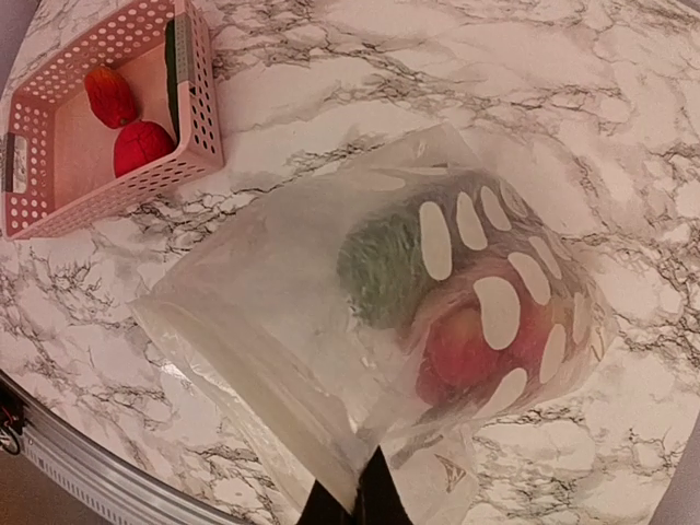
Tell me how far into the scene the spot at (x=140, y=56) sits, measured from the camera. Tell me briefly.

It's about 37.0 cm away.

What is the distance between the camera and the spot at (x=307, y=41)? Tell me briefly.

The camera is 33.4 cm from the spot at (x=307, y=41).

The spot at (x=664, y=203) is how far from the camera? Tell me briefly.

Maybe 26.4 cm.

From the spot at (x=135, y=270), how far is the spot at (x=500, y=46)? Tell me briefly.

My estimate is 43.6 cm.

Compute the depth of the spot at (x=500, y=46) in camera coordinates. Tell me briefly.

It's about 29.7 cm away.

